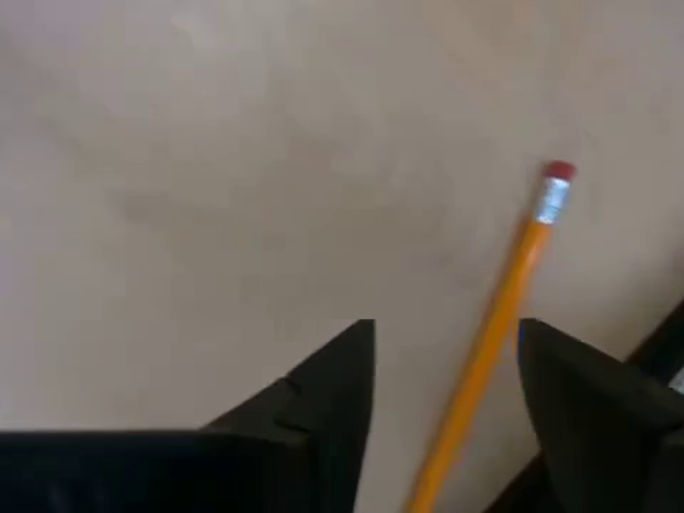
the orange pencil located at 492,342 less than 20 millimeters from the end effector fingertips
No.

